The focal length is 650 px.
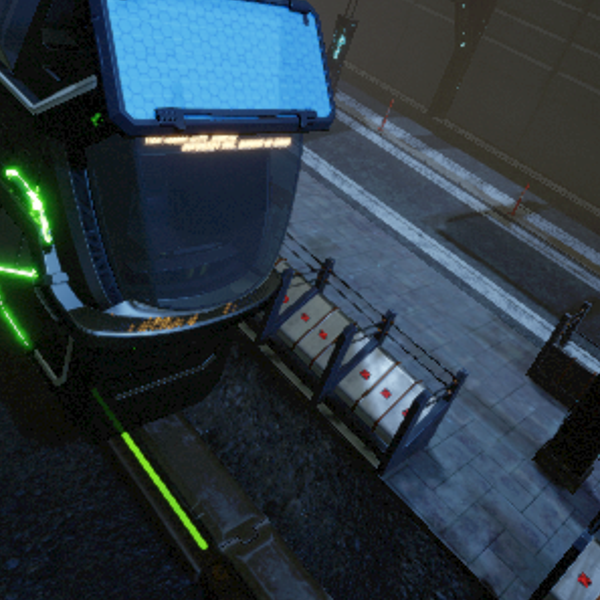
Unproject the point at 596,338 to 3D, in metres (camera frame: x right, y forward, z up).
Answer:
(5.79, 12.57, -0.68)

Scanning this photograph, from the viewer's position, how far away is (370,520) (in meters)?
7.98

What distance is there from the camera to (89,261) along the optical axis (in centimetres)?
594

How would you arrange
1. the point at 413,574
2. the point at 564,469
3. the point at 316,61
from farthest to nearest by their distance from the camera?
the point at 564,469 > the point at 413,574 > the point at 316,61

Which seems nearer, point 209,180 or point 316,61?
point 316,61

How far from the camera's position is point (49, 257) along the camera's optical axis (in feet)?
19.6

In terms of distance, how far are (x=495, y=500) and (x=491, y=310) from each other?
182 inches

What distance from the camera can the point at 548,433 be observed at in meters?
9.70

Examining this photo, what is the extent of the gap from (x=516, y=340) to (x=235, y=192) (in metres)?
6.41

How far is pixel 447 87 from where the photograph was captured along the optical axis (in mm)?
21531

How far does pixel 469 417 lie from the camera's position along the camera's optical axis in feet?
30.9

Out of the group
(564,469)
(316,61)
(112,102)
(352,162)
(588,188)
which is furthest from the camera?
(588,188)

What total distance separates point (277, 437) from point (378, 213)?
679 cm

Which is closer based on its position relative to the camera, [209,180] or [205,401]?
[209,180]

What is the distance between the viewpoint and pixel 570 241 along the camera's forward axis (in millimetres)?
16394

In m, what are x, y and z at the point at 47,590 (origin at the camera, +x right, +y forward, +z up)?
(-2.50, 6.95, -2.84)

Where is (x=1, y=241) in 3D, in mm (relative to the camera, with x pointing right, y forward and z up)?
(-3433, 7534, 718)

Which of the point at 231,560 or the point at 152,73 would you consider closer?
the point at 152,73

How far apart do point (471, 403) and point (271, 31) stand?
6179mm

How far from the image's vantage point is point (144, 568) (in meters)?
7.44

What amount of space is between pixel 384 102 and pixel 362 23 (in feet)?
15.4

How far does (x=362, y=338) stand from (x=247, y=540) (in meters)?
2.71

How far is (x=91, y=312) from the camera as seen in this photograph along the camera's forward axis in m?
6.17
